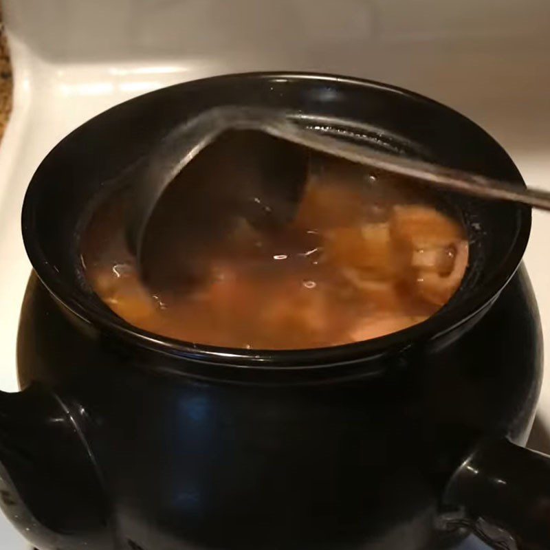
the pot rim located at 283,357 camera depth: 0.51 m.
